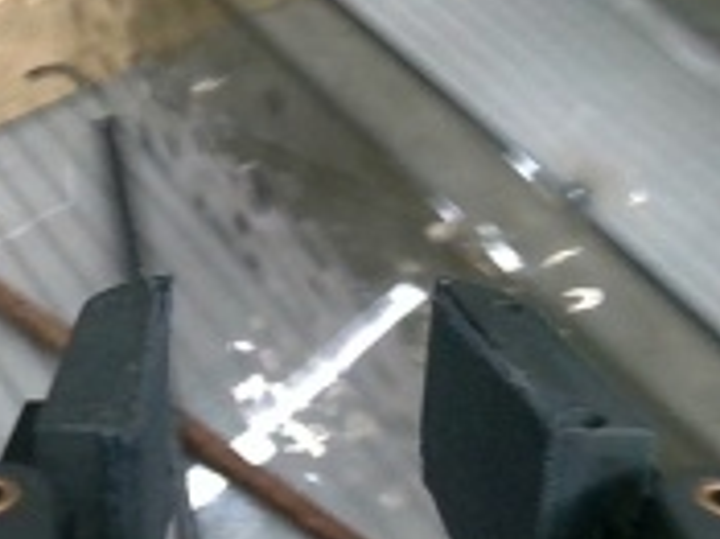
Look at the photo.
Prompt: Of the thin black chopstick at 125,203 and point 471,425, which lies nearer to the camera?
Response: Point 471,425 is closer.

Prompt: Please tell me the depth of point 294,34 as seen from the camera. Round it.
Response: Its depth is about 20cm.

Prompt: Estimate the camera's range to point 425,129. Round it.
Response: Looks like 18cm.

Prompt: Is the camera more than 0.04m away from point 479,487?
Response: Yes.

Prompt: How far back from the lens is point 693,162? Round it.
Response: Roughly 29cm from the viewpoint.

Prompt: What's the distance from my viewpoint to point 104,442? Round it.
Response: Its depth is about 7cm.

